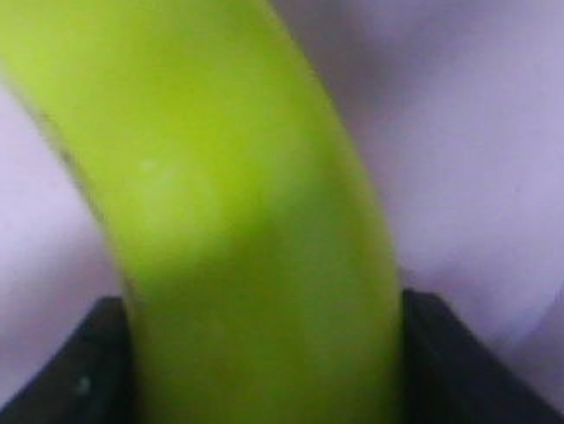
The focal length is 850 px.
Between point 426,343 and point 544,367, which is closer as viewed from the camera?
point 426,343

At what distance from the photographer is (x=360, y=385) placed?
3.53 inches

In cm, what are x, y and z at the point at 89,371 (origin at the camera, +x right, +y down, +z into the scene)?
(-2.1, 1.8, 9.6)

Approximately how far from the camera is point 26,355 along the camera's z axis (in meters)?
0.136

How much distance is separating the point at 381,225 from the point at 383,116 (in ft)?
0.089

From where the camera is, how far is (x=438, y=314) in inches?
4.35

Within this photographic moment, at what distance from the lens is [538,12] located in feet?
0.437

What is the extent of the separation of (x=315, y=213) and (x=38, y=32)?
38 millimetres

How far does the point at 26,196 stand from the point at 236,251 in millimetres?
55

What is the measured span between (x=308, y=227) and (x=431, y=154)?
4.1 centimetres

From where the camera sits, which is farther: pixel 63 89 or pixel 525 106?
pixel 525 106

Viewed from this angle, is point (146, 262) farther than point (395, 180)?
No

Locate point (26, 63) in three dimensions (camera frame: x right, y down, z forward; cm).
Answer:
(-3.0, -1.7, 9.8)

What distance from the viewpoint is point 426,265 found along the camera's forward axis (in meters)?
0.132

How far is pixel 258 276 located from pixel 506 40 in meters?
0.062

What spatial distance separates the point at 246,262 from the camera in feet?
0.318

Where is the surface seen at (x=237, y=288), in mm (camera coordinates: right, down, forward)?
(-5, 9, 97)

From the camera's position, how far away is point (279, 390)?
96 millimetres

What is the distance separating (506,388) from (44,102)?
6.0 cm

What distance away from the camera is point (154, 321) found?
0.101 meters

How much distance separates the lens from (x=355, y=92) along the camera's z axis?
135 mm
